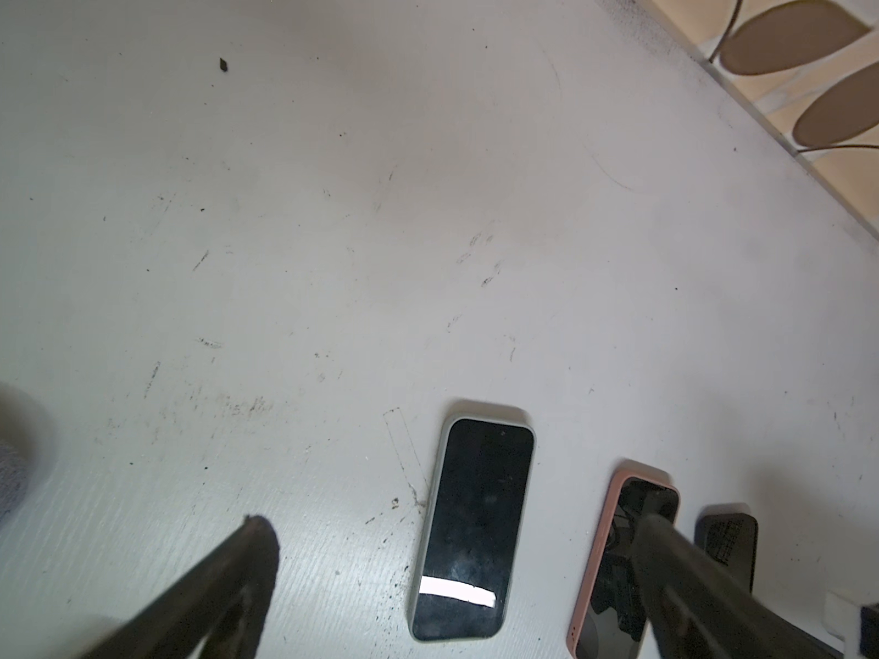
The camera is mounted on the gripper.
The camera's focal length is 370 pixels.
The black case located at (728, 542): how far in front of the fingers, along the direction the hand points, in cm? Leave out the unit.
17.3

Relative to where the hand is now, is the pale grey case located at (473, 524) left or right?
right

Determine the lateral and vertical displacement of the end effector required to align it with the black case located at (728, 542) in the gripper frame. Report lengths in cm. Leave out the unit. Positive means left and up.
-27.2, -25.2

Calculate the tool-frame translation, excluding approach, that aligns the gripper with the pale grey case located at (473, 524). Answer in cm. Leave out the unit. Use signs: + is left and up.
-1.4, -15.1

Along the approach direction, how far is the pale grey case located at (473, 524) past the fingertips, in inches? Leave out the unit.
4.7

